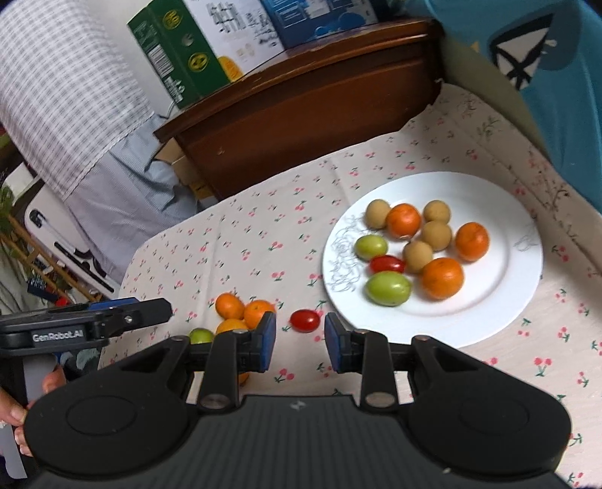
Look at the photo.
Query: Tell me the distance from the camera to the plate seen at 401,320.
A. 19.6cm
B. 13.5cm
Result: A
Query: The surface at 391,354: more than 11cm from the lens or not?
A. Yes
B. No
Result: B
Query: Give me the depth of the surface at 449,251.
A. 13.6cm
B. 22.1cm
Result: B
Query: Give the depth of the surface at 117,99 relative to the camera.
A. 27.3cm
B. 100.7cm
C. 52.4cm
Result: C
